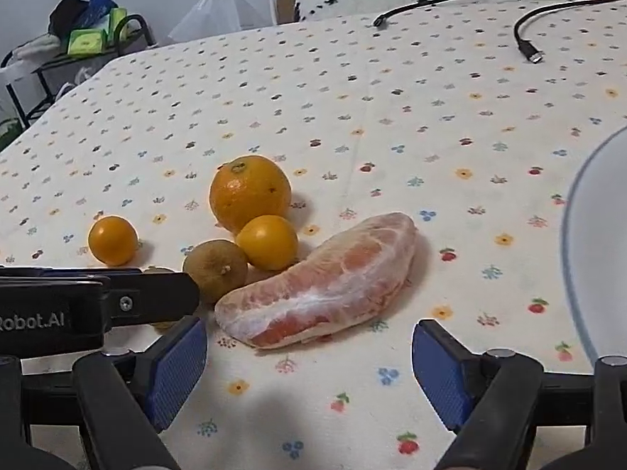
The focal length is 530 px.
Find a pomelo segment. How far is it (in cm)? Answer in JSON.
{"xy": [322, 293], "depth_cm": 19.2}
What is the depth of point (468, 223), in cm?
23.1
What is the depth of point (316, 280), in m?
0.196
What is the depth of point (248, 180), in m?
0.241
